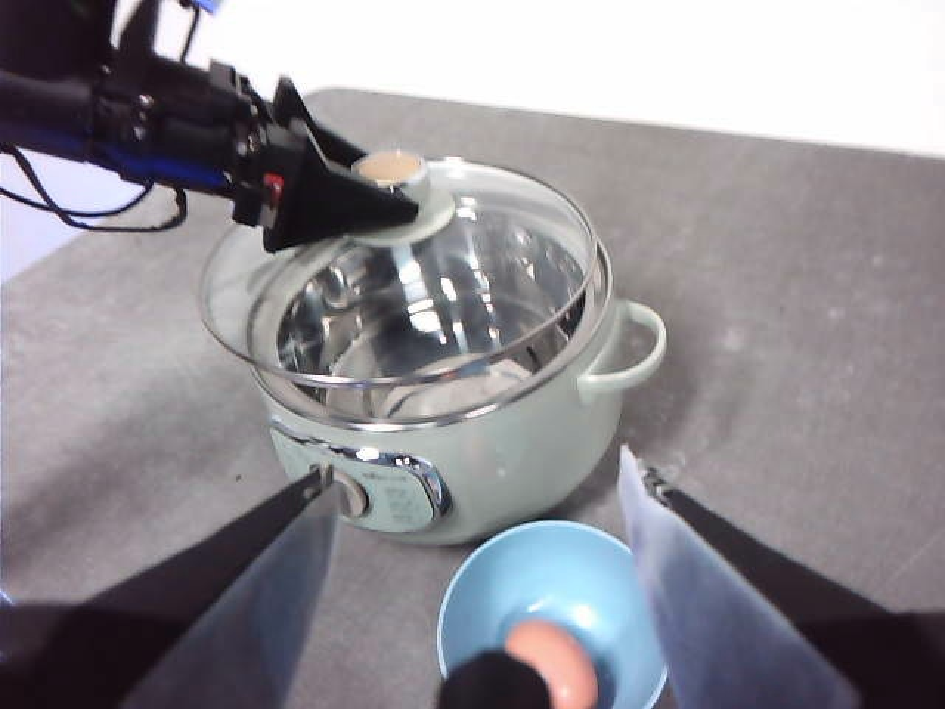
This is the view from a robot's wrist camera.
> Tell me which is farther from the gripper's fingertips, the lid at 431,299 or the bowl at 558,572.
the lid
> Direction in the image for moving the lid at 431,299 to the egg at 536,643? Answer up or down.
down
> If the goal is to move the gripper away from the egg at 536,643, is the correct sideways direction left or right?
left
